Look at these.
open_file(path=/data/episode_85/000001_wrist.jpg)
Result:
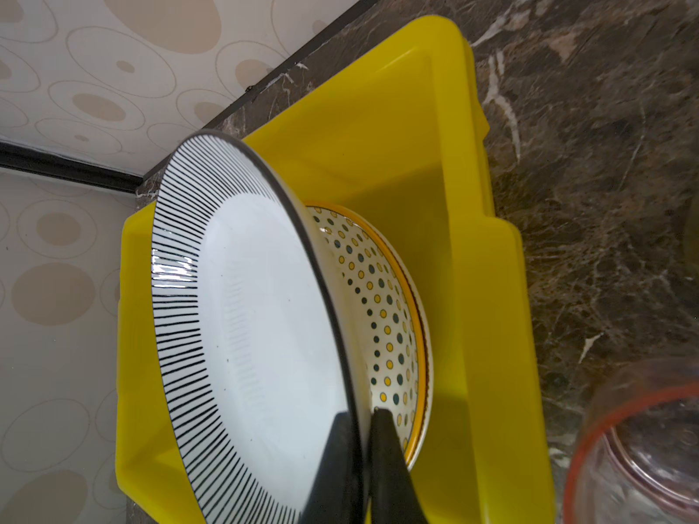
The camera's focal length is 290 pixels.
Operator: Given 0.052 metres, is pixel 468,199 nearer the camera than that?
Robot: no
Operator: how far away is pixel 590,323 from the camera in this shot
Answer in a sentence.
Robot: Looking through the camera, pixel 590,323 is about 0.147 metres away.
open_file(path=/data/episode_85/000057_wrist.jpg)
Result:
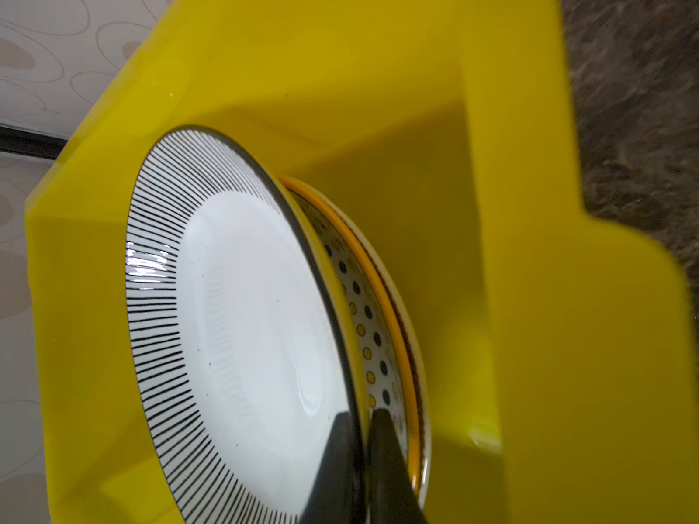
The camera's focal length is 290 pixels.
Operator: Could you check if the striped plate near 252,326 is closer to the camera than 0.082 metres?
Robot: no
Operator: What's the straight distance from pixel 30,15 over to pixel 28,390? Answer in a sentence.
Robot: In the real scene, pixel 30,15 and pixel 28,390 are separated by 0.522 metres, point to point.
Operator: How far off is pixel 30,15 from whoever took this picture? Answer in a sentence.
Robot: In this image, the depth of pixel 30,15 is roughly 0.308 metres.
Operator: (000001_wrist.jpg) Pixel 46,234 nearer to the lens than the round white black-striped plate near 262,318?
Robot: no
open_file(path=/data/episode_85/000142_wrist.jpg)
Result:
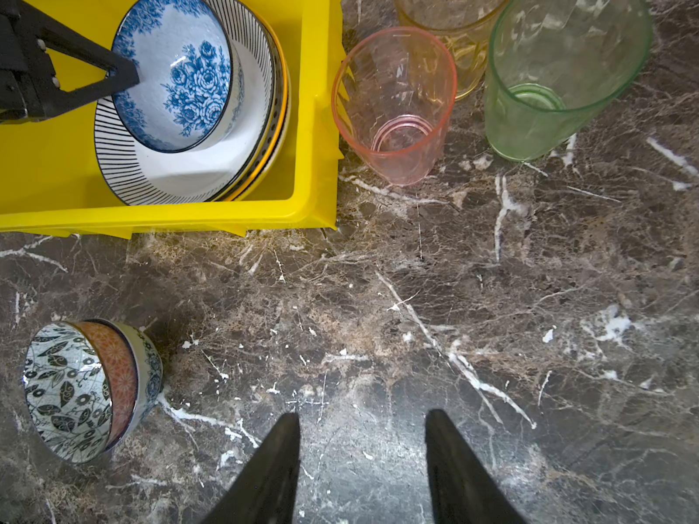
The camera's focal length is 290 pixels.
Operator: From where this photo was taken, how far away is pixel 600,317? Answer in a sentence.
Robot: The estimated depth of pixel 600,317 from the camera is 0.221 metres.
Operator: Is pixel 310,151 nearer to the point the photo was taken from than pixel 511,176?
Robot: yes
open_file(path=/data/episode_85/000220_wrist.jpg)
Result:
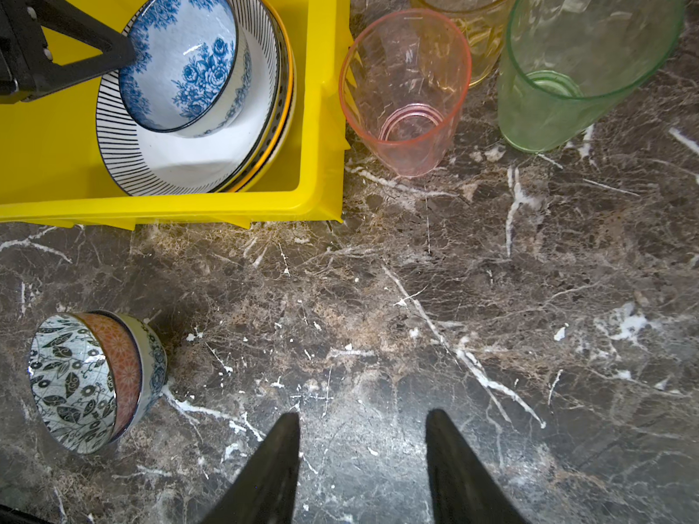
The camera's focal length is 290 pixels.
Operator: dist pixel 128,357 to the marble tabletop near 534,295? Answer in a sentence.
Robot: The estimated distance from the marble tabletop near 534,295 to pixel 128,357 is 0.345 metres.
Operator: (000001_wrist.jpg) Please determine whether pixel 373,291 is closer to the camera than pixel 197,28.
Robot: yes
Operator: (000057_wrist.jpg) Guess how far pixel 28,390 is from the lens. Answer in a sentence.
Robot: Pixel 28,390 has a depth from the camera of 0.516 metres.
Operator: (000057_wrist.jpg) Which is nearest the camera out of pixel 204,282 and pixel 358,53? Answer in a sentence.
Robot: Comparing pixel 204,282 and pixel 358,53, the smaller distance from the camera belongs to pixel 358,53.
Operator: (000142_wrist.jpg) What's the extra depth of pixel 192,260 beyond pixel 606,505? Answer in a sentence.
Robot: The depth gap between pixel 606,505 and the farther pixel 192,260 is 0.127 metres.
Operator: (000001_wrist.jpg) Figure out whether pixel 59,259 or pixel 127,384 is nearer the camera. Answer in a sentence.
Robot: Of pixel 127,384 and pixel 59,259, the lower depth value goes to pixel 127,384.
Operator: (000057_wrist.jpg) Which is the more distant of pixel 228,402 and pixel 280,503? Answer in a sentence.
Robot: Between pixel 228,402 and pixel 280,503, the object deeper in the scene is pixel 228,402.
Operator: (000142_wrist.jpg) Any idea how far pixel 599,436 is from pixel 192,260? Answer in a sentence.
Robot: Pixel 599,436 and pixel 192,260 are 0.404 metres apart.
